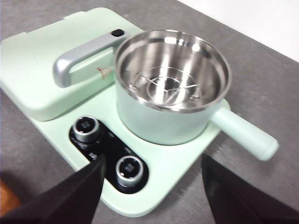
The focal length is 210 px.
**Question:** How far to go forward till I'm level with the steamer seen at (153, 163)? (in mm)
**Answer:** Roughly 136 mm ahead of the tips.

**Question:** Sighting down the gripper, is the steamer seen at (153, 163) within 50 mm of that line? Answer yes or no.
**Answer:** No.

